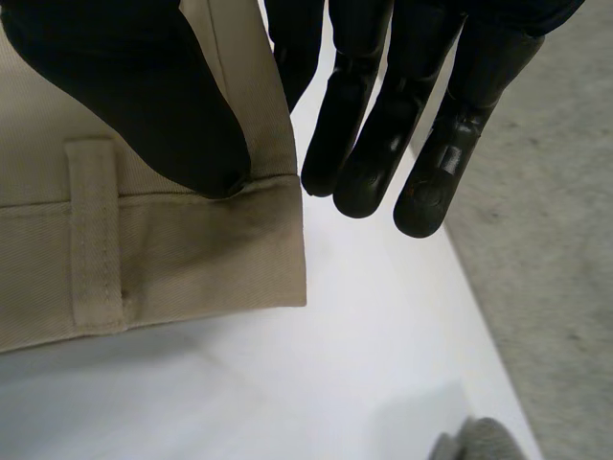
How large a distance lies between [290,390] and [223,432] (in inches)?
2.27

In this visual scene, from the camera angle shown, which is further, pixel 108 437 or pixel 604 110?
pixel 604 110

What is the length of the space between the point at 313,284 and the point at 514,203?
40.4 cm

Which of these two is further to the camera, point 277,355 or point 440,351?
point 440,351

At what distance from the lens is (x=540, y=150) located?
1.751 feet

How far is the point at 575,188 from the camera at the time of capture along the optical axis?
1.684 ft

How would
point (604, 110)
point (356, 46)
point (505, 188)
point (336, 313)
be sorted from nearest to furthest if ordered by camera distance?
point (356, 46), point (336, 313), point (604, 110), point (505, 188)

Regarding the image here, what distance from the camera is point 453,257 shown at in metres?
0.60

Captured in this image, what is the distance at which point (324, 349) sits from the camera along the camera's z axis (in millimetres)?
291

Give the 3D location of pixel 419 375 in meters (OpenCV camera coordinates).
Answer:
(0.117, 0.150, 0.380)

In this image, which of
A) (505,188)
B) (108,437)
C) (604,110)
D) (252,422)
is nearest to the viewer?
(108,437)

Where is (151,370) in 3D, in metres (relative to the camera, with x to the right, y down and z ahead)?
(-0.077, 0.073, 0.191)

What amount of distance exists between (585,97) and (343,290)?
0.44 meters

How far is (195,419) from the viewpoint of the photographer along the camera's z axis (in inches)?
7.83

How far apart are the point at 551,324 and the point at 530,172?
8.80 inches

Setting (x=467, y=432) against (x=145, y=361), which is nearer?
(x=145, y=361)

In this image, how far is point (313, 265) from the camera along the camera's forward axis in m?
0.32

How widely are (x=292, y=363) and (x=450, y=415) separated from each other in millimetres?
237

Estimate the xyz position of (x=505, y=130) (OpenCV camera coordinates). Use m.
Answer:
(0.301, -0.143, 0.559)

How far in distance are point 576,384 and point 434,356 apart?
0.28 meters

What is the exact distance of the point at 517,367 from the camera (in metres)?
0.57

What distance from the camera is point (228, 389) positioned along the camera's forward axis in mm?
219

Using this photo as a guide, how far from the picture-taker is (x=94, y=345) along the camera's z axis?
0.18m
